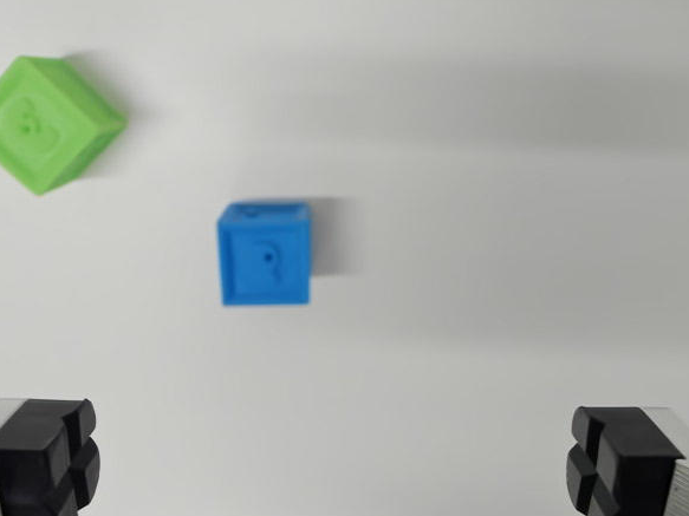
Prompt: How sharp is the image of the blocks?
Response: The blocks look slightly blurry, with soft edges and details.

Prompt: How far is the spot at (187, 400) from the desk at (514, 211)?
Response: around 26.8 centimeters

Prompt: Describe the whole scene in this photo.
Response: A blue block and a green block rest on a plain, pale grey surface, seen from above. The green one is at the upper left, partly cut off by the edge of the photo, and the blue one is left of centre. Dark gripper fingers show in the two bottom corners.

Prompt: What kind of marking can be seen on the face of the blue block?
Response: It has a raised, curved symbol with a dark dot, set inside a square border.

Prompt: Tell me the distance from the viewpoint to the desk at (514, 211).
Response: around 40.4 centimeters

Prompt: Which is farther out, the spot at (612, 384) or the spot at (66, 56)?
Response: the spot at (612, 384)

